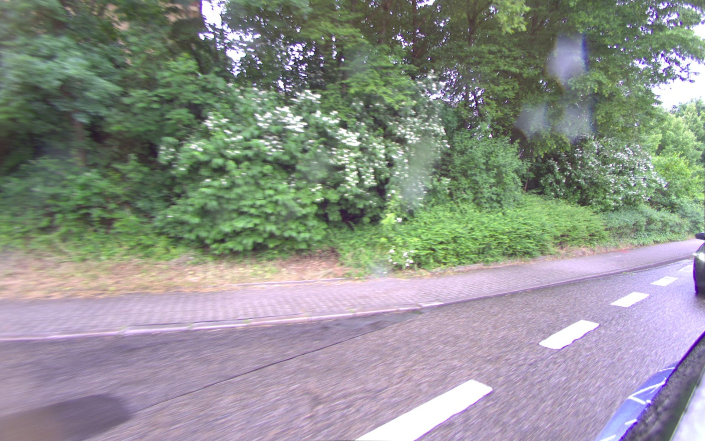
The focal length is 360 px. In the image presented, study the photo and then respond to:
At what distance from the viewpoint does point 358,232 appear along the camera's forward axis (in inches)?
339

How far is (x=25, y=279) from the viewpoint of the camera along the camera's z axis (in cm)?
611

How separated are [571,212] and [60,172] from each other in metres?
14.1

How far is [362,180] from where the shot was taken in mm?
8274

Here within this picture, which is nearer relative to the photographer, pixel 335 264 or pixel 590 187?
pixel 335 264

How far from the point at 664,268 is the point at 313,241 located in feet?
32.0

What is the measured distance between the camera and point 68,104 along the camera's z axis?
626 centimetres

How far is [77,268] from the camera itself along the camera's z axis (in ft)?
22.0

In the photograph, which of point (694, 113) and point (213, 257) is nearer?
point (213, 257)

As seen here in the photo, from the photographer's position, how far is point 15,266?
656cm

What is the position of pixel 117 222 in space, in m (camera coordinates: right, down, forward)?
(-4.50, 0.12, 7.13)

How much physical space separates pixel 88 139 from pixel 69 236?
247 centimetres

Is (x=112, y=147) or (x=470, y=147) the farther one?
(x=470, y=147)

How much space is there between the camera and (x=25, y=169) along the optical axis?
24.4ft

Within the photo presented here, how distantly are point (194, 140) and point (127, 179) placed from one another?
1820 mm

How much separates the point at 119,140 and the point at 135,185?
1331 mm

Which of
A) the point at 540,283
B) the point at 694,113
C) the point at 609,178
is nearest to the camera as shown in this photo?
the point at 540,283

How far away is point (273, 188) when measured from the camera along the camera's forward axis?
7.30 metres

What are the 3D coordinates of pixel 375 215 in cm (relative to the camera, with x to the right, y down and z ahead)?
(70, -2, 920)

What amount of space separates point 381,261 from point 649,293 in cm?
517

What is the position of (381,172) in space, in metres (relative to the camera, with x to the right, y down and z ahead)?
(0.77, -0.96, 8.35)

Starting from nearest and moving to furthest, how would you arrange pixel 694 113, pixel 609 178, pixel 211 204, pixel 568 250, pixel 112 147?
1. pixel 211 204
2. pixel 112 147
3. pixel 568 250
4. pixel 609 178
5. pixel 694 113

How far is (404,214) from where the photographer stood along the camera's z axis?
8.74 meters
